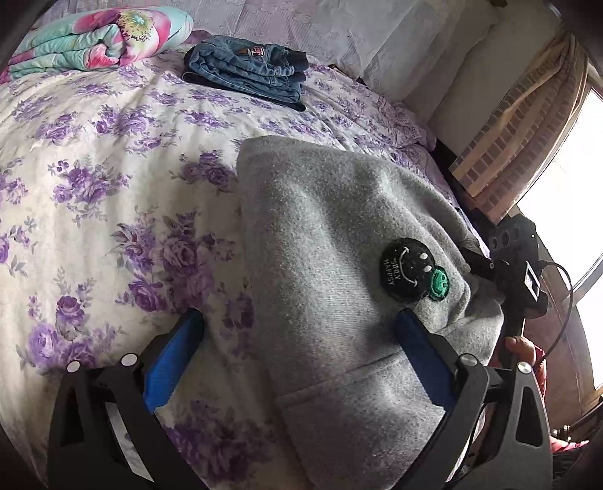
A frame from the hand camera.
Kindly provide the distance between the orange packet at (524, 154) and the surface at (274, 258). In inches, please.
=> Not in this picture.
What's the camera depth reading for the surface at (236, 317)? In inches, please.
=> 4.2
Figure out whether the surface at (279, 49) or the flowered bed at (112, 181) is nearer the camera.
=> flowered bed at (112, 181)
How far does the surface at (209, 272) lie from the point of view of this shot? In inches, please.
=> 4.6
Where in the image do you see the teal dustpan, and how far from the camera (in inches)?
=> Not found.
